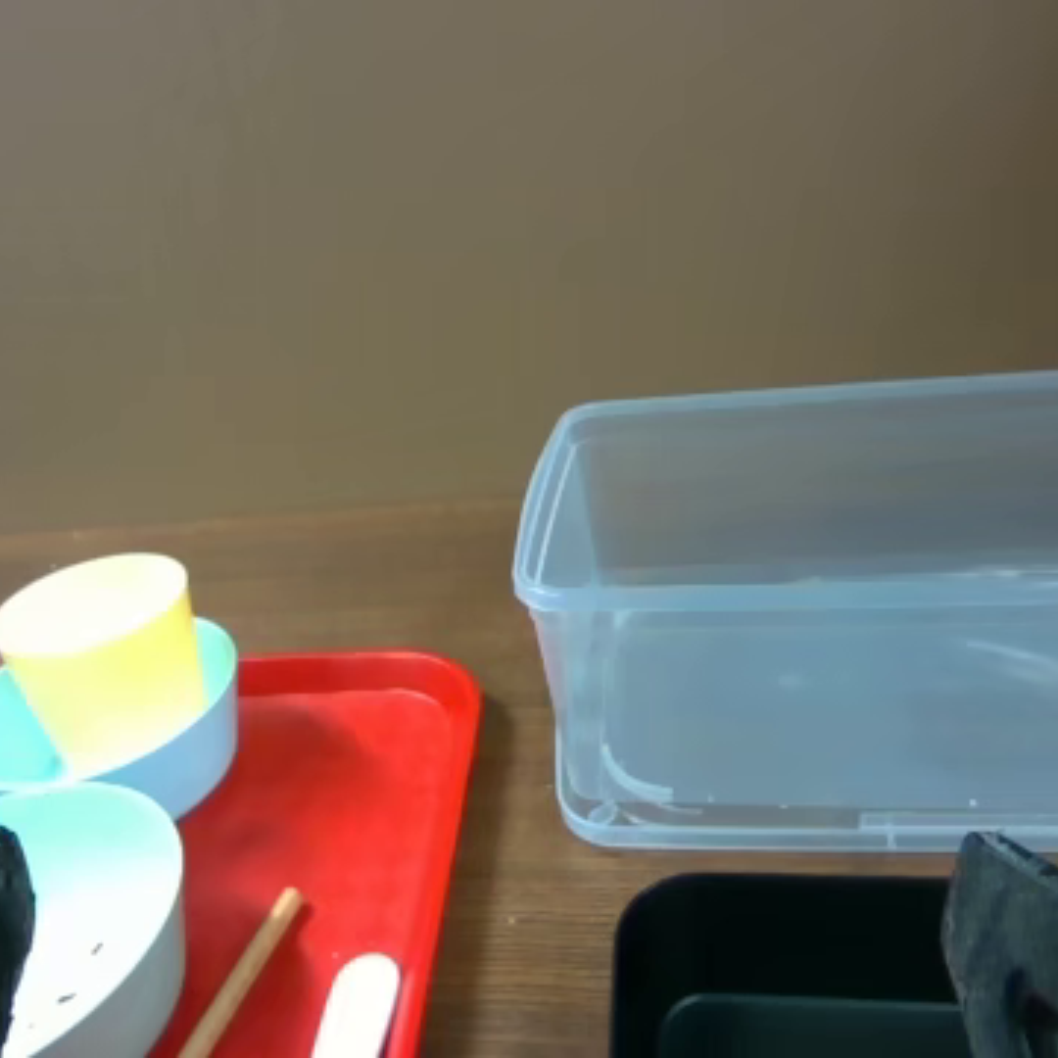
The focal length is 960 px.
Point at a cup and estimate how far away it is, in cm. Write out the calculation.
Location: (95, 630)
Opposite edges: (24, 699), (192, 614)
Apparent size = √((192 - 24)² + (699 - 614)²) = 188 px
Actual size ≈ 6.8 cm
Distance from the camera = focal length · actual size / apparent size = 960 · 6.8 / 188 = 34.7 cm
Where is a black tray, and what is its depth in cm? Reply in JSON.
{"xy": [774, 965], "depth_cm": 27.2}
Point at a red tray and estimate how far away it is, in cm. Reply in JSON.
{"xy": [330, 818], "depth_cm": 37.3}
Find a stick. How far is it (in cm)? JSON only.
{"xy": [218, 1015], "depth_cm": 28.9}
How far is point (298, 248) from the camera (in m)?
0.58
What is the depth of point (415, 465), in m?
0.63
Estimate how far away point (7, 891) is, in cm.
9.1
